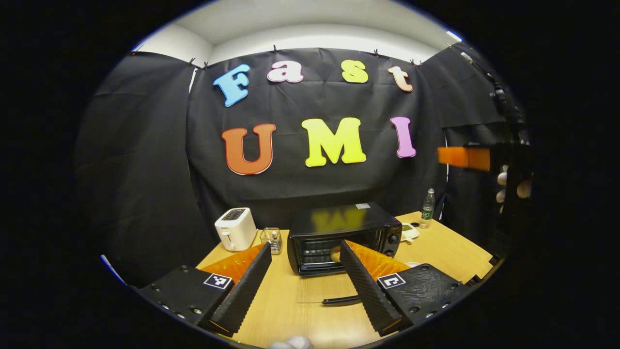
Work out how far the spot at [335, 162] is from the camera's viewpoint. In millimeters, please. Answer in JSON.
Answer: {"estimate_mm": 766}
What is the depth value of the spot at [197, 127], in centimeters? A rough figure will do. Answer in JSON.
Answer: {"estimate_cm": 66}
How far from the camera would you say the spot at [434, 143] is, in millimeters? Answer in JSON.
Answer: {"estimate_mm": 730}
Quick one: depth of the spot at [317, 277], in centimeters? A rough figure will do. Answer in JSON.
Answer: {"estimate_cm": 38}
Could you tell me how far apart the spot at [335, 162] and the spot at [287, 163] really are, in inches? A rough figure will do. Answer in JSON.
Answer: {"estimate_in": 9}
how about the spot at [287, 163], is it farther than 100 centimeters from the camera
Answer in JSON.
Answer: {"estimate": false}
